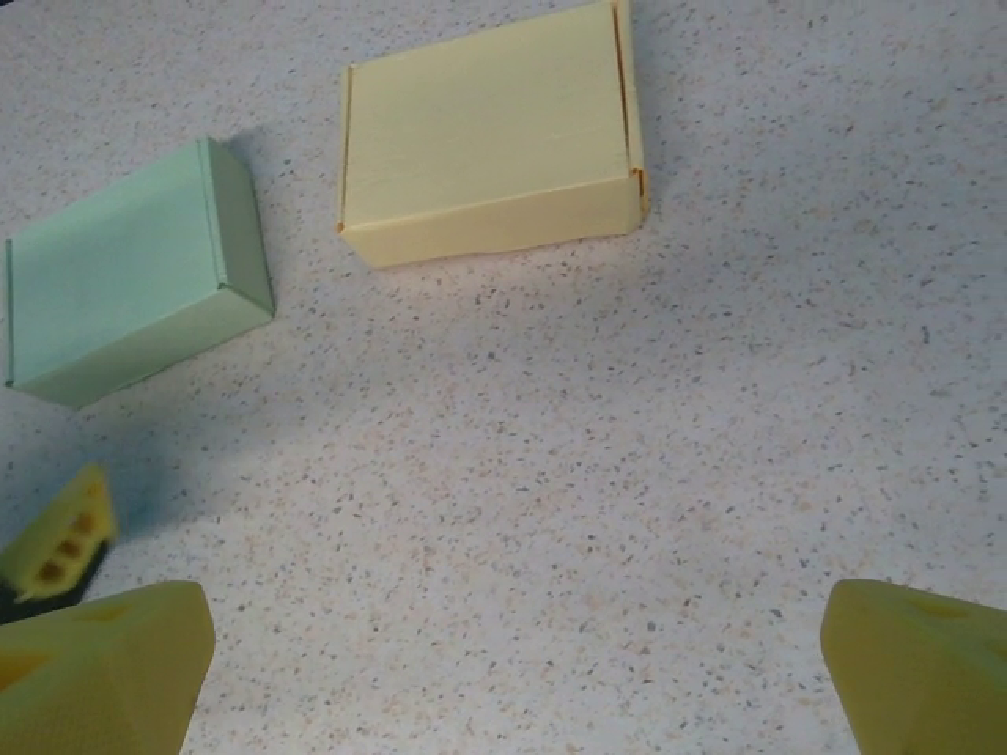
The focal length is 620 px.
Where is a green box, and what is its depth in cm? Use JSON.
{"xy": [134, 276], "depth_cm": 33.6}
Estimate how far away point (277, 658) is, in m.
0.300
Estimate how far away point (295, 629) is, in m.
0.302
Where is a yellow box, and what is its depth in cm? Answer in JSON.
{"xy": [488, 134], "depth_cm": 29.2}
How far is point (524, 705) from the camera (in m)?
0.264
